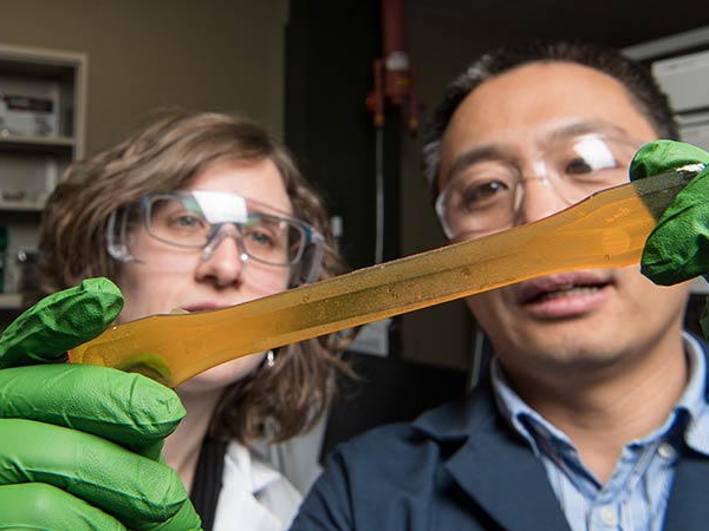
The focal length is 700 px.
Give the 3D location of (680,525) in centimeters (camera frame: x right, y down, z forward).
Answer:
(48, 39, 105)

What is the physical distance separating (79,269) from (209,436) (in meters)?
0.44

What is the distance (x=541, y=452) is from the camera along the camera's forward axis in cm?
125

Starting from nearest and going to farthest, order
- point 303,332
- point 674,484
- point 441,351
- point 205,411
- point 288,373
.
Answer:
point 303,332 → point 674,484 → point 205,411 → point 288,373 → point 441,351

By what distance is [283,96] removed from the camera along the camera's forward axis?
4.32 meters

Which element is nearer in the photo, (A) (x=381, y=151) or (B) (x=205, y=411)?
(B) (x=205, y=411)

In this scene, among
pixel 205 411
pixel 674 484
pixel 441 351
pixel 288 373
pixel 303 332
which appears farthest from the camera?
pixel 441 351

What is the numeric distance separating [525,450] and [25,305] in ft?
3.60

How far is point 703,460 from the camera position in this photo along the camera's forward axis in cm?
112

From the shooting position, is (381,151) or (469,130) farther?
(381,151)

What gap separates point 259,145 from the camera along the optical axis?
1416mm

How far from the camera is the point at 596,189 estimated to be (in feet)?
3.86

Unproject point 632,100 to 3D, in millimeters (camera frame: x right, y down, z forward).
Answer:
(508, -301, 1292)

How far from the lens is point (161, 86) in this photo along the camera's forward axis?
167 inches

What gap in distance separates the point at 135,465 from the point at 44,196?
11.0 feet

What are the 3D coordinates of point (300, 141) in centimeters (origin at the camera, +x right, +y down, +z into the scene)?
(-26, -60, 340)

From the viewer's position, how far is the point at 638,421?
121 centimetres

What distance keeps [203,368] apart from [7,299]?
3287 mm

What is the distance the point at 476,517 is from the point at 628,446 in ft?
0.90

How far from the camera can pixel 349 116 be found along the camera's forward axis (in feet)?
11.1

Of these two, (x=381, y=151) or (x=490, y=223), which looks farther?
(x=381, y=151)

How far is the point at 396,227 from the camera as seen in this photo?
344 cm

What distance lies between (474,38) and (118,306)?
15.6 ft
